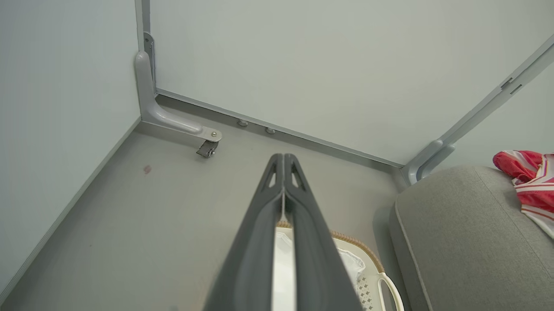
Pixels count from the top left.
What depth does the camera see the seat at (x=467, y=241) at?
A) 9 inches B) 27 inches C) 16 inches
C
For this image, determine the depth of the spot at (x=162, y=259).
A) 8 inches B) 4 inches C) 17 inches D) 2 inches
C
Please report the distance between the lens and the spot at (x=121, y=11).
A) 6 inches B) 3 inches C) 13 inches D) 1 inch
C
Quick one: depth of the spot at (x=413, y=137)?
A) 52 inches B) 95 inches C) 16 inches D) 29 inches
D
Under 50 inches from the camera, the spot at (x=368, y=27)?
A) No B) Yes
B
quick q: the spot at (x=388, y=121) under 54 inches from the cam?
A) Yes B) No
A
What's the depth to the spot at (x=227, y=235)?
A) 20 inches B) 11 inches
A
